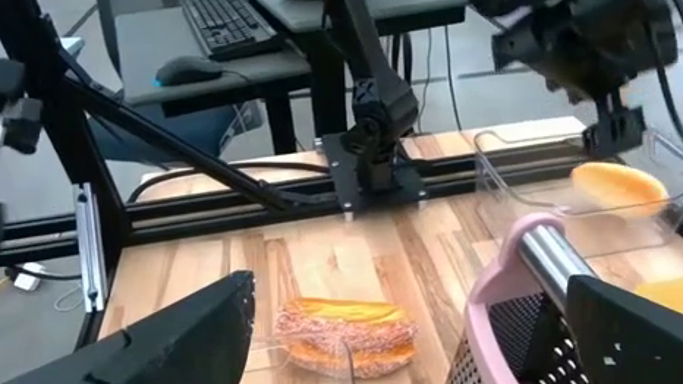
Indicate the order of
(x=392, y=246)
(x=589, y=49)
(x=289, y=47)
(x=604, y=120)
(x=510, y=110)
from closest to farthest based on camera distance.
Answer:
1. (x=589, y=49)
2. (x=604, y=120)
3. (x=392, y=246)
4. (x=289, y=47)
5. (x=510, y=110)

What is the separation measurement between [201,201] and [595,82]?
0.527 m

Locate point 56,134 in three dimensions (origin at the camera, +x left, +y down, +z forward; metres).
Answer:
(0.318, -0.064, 0.551)

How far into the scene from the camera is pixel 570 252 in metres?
0.236

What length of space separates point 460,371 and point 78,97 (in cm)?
48.5

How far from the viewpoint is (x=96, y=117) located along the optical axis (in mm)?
595

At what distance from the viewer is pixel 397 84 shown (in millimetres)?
609

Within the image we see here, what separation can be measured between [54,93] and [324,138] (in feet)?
1.310

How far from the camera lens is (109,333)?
1.762 feet

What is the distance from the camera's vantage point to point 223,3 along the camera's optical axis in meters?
1.270

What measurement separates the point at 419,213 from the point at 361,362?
10.86 inches

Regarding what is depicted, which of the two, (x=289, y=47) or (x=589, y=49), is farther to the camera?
(x=289, y=47)

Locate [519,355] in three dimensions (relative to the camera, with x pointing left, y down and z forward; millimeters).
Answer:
(-128, 117, 328)

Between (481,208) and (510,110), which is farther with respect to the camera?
(510,110)

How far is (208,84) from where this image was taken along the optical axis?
3.088 ft

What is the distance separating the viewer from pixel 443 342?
492 mm

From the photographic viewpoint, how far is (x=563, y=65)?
0.447 m

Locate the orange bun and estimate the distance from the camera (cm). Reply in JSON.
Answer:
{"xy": [619, 179], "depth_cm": 64.7}
